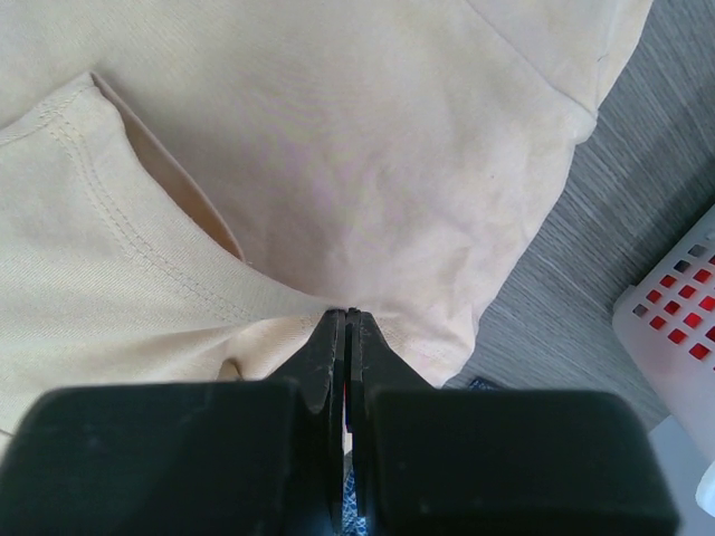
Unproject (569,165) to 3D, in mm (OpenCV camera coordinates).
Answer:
(96, -47, 198)

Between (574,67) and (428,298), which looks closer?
(574,67)

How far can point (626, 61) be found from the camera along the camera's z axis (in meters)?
0.184

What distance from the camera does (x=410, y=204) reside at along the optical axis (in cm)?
19.0

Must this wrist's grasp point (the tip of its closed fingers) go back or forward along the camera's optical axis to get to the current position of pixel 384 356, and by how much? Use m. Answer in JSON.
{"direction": "back", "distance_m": 0.051}

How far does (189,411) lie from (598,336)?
11.71 inches

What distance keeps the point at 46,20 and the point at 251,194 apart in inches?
3.16

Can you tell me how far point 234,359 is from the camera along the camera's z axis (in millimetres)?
180

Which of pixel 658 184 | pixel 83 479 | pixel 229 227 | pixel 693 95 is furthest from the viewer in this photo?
pixel 658 184

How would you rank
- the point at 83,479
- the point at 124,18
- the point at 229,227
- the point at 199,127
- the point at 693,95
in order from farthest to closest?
the point at 693,95 → the point at 229,227 → the point at 199,127 → the point at 124,18 → the point at 83,479

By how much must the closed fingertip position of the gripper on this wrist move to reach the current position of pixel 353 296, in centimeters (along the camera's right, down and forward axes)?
(0.0, -0.5, 5.5)

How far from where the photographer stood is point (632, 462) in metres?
0.031

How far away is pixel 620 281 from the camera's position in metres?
0.258

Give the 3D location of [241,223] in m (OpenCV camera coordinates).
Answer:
(-0.047, -0.018, 0.176)

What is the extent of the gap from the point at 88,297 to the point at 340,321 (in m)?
0.095

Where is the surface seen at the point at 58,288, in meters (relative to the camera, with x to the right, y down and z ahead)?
(-0.106, 0.007, 0.153)

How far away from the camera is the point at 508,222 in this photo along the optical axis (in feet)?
0.673

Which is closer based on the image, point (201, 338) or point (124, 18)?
point (124, 18)

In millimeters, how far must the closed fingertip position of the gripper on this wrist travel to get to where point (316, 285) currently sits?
51

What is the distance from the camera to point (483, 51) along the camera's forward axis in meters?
0.167

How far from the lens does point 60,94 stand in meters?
0.137

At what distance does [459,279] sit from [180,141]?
0.450 feet

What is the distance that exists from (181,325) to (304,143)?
83mm

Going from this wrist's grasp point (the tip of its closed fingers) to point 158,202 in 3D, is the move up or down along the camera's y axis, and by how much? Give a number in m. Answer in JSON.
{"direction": "up", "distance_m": 0.040}

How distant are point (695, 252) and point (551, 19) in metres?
0.150

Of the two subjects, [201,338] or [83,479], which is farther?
[201,338]

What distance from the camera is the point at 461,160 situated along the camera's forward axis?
0.186 metres
